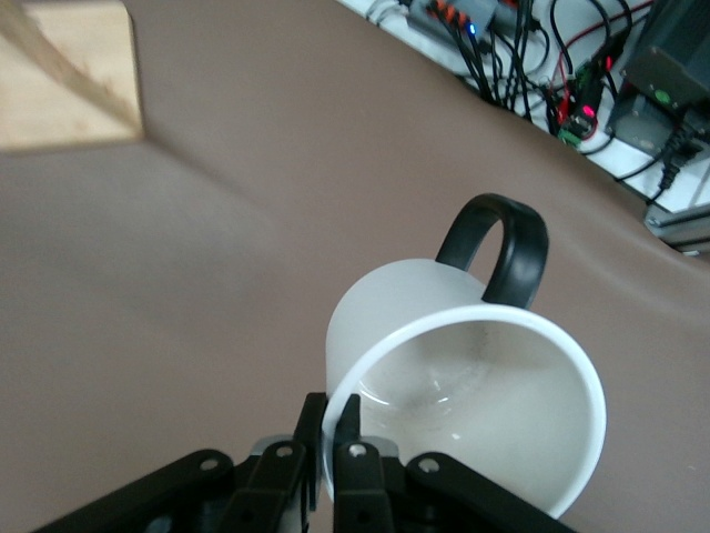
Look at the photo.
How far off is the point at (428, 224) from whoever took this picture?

51.8 cm.

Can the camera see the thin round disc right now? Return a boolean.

False

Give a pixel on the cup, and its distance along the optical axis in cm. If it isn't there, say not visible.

(466, 389), 20.0 cm

